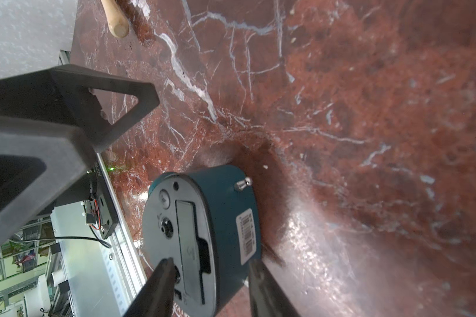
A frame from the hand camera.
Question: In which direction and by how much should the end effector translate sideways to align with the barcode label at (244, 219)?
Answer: Estimate: 22 millimeters to the right.

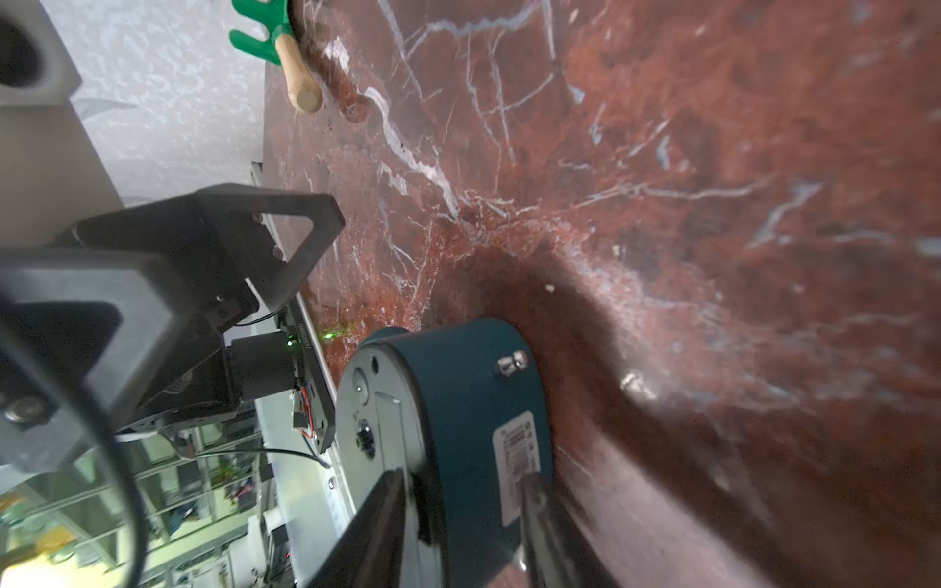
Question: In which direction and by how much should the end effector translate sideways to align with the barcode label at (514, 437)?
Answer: Estimate: 17 millimeters to the right.

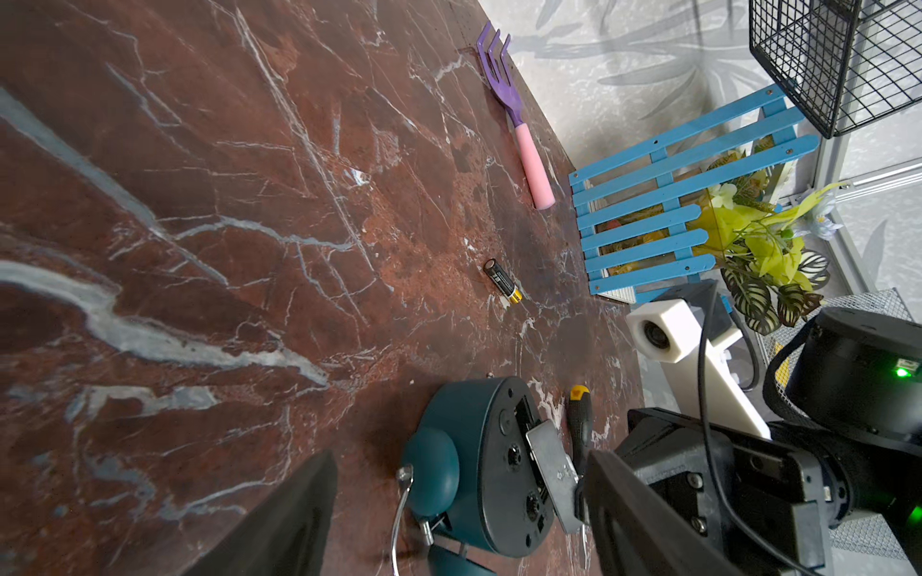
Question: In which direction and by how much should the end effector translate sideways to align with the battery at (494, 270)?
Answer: Estimate: 32 millimeters to the right.

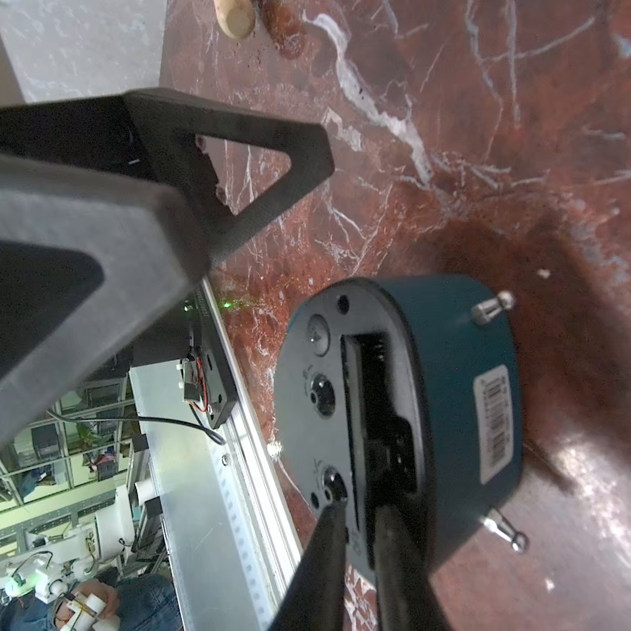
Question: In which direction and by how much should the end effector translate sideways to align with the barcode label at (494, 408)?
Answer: Estimate: 38 millimeters to the right.

